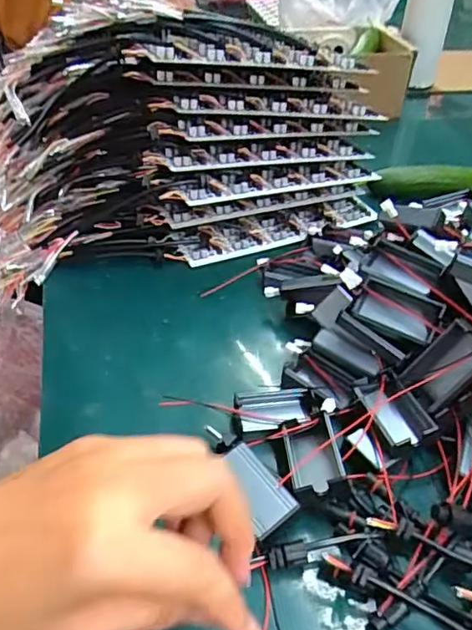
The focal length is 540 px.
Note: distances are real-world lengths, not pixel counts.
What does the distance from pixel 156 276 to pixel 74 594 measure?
0.31 metres

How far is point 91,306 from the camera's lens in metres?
0.44

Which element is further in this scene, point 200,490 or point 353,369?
point 353,369

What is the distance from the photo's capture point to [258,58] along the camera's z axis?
1.491ft

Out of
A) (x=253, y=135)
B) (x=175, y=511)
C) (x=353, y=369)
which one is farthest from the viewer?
(x=253, y=135)

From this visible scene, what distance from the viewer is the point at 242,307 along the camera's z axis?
0.44 m

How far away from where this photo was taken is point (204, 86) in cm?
45.7

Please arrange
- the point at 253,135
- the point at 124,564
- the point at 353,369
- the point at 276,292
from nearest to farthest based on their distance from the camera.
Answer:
the point at 124,564
the point at 353,369
the point at 276,292
the point at 253,135

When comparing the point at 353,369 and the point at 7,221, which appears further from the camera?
the point at 7,221

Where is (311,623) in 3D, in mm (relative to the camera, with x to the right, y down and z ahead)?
(37, 152, 268)

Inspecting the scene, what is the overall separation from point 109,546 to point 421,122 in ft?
2.67

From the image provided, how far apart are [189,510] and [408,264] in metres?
0.25

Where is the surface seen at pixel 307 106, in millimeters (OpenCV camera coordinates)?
(66, -193, 503)

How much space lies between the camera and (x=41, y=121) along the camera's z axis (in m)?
0.47

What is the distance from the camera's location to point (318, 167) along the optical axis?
508mm

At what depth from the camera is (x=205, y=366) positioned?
0.39m

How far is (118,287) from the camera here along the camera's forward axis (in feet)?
1.49

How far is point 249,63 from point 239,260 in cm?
16.5

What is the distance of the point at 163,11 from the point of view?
1.463ft

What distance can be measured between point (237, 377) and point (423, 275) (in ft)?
0.49

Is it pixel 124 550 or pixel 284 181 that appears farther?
pixel 284 181

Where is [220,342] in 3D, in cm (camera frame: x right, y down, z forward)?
(-1.2, 2.1, 41.1)

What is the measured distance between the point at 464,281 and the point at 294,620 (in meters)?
0.22
